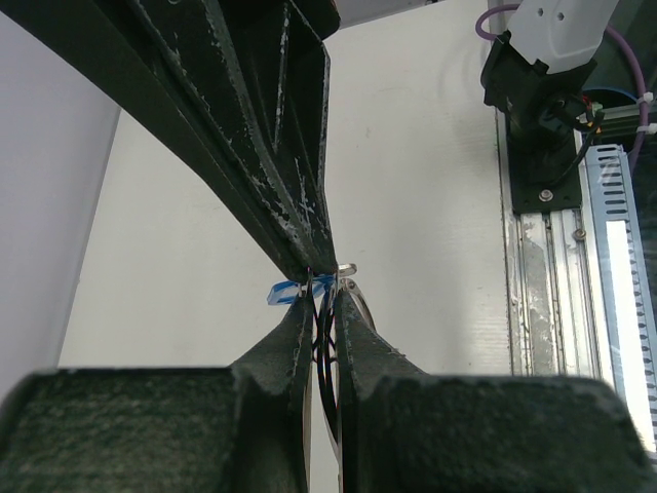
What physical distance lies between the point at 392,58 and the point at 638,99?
0.310m

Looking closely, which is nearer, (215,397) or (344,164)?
(215,397)

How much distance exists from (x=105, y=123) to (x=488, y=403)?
0.951 metres

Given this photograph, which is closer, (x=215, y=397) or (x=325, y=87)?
(x=215, y=397)

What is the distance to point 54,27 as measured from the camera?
87 mm

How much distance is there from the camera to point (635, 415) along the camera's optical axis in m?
0.365

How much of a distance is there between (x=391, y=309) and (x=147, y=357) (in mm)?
381

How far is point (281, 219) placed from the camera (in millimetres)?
107

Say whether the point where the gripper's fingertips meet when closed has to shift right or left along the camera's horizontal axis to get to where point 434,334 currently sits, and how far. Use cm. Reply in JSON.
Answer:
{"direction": "right", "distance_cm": 11.9}

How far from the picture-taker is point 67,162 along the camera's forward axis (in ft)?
2.423

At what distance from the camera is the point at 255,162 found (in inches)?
3.96

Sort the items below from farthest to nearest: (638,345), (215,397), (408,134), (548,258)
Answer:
(408,134) → (548,258) → (638,345) → (215,397)

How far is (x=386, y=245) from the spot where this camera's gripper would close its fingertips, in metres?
0.363

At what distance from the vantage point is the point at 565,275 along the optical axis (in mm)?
420

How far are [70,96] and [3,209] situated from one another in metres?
0.253

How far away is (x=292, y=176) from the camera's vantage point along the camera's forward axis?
0.115 meters

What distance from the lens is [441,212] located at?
490 mm

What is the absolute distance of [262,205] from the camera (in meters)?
0.107

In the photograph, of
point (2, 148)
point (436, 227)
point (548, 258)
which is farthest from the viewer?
point (2, 148)

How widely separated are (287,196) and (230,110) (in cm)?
2.5

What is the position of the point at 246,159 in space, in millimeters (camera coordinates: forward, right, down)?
(100, -20, -23)

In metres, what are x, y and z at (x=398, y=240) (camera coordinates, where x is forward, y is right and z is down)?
(0.501, 0.087, -0.012)

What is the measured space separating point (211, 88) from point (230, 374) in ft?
0.255

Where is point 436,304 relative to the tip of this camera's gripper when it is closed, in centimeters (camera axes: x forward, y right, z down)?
(31.2, 12.3, 4.4)

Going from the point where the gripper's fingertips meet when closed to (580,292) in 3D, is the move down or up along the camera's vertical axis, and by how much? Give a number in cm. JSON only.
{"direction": "down", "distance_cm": 2.5}

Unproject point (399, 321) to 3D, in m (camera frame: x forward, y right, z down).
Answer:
(0.472, 0.083, 0.083)
